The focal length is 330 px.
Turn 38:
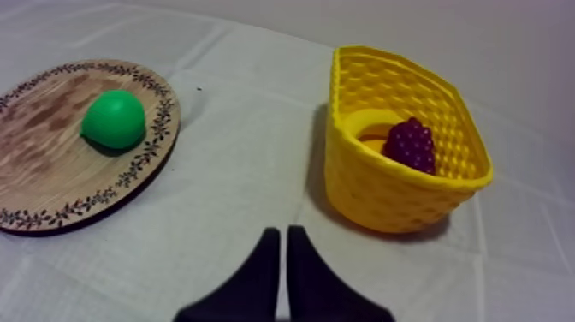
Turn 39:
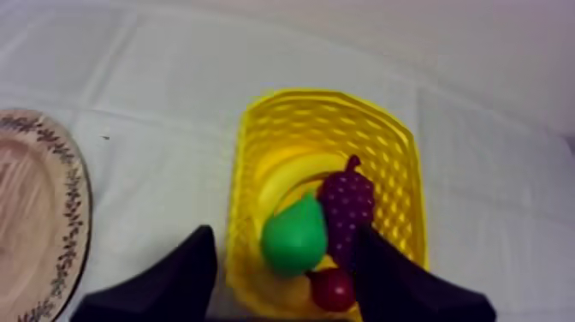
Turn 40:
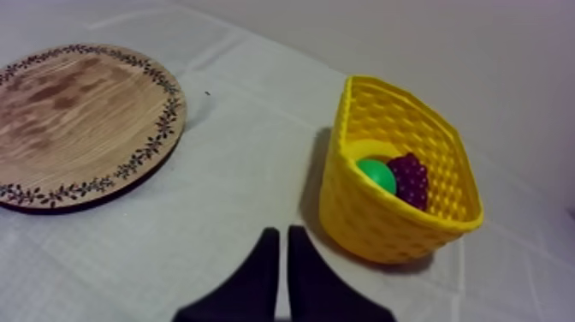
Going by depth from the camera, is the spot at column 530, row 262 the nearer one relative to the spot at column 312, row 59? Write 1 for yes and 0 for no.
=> 1
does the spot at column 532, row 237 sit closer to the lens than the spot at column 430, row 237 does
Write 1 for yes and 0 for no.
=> 0
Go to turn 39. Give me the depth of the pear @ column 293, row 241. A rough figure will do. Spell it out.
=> Twenty-nine centimetres.
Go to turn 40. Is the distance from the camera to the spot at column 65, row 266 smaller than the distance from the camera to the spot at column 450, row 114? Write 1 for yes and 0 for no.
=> 1
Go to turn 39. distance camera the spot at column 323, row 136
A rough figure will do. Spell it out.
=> Thirty-seven centimetres.
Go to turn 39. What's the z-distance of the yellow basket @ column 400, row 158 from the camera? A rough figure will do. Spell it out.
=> Thirty-four centimetres.
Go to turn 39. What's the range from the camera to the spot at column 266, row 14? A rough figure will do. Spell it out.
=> Forty-seven centimetres.
